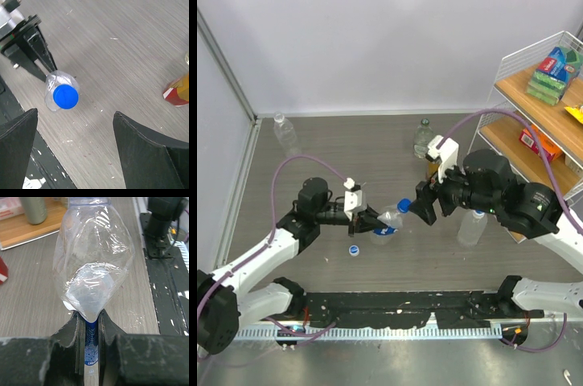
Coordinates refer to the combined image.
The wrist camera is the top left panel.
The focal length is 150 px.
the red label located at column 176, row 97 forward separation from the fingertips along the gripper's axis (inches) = 6
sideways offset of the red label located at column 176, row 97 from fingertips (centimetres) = 26 right
